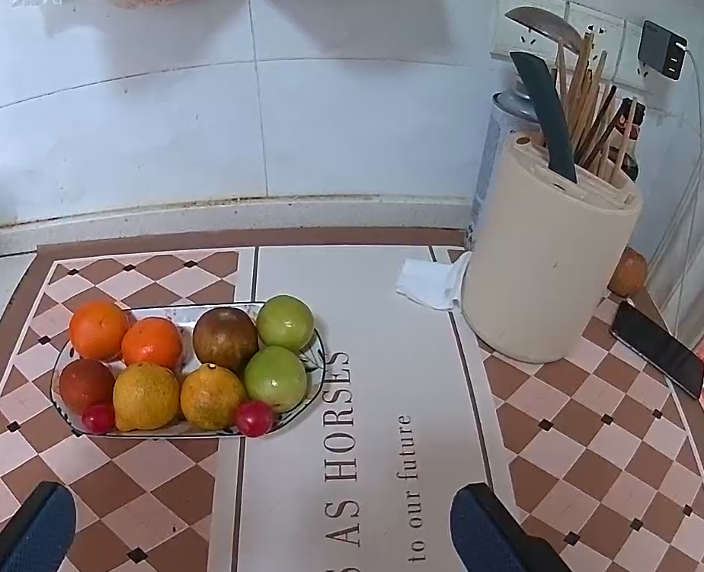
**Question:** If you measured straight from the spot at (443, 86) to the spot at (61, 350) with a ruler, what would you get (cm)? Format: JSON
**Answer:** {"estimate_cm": 53.4}

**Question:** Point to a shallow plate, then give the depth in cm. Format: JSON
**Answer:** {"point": [316, 370], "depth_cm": 43.3}

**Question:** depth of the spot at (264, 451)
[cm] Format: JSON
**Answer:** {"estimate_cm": 39.4}

